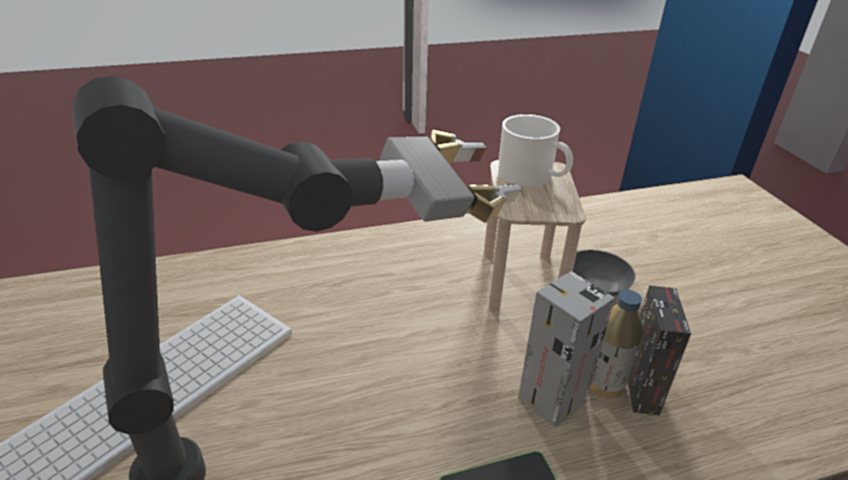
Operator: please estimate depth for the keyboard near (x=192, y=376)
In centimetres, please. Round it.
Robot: 86 cm.
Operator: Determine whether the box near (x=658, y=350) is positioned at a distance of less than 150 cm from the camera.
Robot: Yep.
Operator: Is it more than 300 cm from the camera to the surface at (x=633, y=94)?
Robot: Yep.
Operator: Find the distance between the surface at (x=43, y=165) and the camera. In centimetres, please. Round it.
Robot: 332 cm.
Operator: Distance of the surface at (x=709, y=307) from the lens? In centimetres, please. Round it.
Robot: 104 cm.
